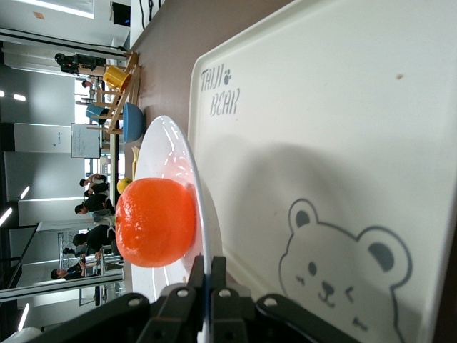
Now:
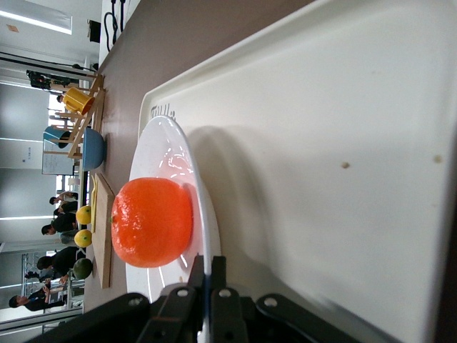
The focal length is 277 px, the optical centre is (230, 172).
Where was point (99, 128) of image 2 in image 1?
[137, 104]
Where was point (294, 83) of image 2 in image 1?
[352, 24]
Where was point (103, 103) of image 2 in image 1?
[140, 80]
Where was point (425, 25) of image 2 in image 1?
out of view
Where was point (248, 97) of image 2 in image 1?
[308, 43]
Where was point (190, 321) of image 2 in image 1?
on the gripper
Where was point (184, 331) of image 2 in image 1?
on the gripper
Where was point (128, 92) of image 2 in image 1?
[171, 63]
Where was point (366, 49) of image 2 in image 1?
out of view
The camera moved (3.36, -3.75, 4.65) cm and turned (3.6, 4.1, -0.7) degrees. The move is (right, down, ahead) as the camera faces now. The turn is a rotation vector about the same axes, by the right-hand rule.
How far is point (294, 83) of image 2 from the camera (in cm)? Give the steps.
Same point in image 1: (352, 24)
Lens distortion: small
With the camera's turn undone = (352, 24) rotated by (-3.6, -4.1, 0.7) degrees = (327, 51)
Shift in x = 327 - 294 = 33 px
Pixels from centre = 327 - 230 = 97 px
Depth = (focal length * move right - pixels from centre * move ahead) / shift = (277 * 3.36 - 97 * 4.65) / 33 = (930.72 - 451.05) / 33 = 479.67 / 33 = 14.5 cm
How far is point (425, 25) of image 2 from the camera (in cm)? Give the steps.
Same point in image 1: out of view, so can't triangulate
Estimated depth ~ 8.7 cm
